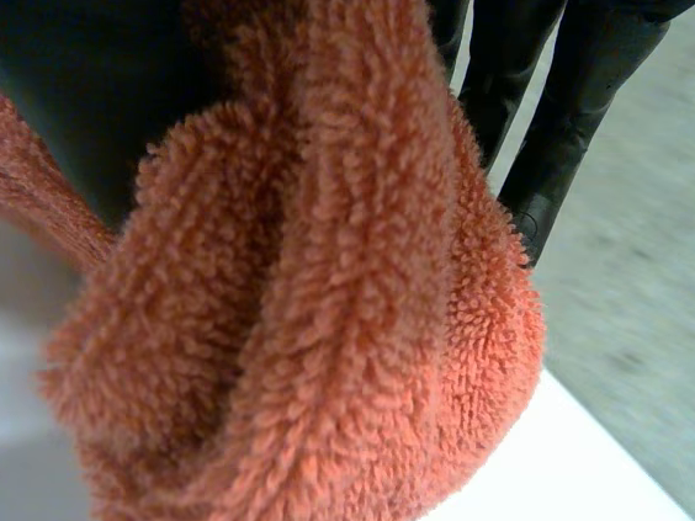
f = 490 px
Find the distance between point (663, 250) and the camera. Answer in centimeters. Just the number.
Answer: 52.5
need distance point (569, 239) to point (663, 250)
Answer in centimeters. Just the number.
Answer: 9.8
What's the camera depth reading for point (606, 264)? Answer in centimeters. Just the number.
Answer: 55.3
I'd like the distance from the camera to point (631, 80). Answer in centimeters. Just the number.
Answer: 55.4
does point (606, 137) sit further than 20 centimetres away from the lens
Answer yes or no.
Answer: Yes.
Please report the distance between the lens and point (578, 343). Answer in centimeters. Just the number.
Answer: 56.2
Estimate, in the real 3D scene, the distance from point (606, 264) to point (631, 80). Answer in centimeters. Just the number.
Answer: 21.5
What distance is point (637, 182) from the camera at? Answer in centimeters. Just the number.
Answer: 54.3
